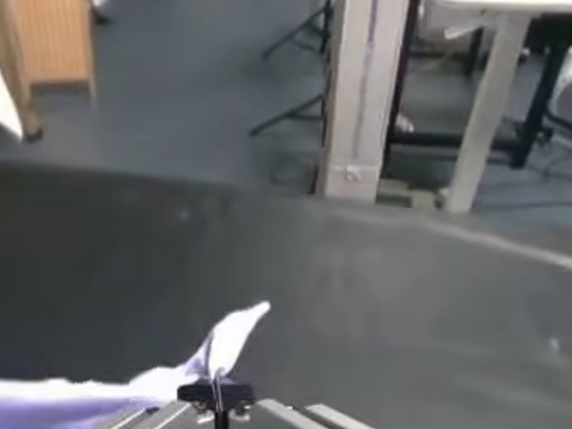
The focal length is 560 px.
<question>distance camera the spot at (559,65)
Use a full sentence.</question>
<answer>Seen from the camera, the spot at (559,65) lies at a depth of 6.9 feet.</answer>
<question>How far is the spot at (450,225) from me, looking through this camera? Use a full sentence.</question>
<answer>From the viewpoint of this photo, the spot at (450,225) is 1.6 feet away.</answer>
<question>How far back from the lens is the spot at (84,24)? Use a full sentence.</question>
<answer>The spot at (84,24) lies at roughly 8.1 feet from the camera.</answer>
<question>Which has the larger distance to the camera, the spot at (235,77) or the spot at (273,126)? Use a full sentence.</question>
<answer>For the spot at (235,77) versus the spot at (273,126), the deeper object is the spot at (235,77).</answer>
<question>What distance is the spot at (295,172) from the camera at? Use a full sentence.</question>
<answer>As far as I can tell, the spot at (295,172) is 7.2 feet from the camera.</answer>
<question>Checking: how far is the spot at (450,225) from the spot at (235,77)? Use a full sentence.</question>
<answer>The Euclidean distance from the spot at (450,225) to the spot at (235,77) measures 8.6 feet.</answer>
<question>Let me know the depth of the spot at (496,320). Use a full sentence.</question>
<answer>The range from the camera to the spot at (496,320) is 1.3 feet.</answer>
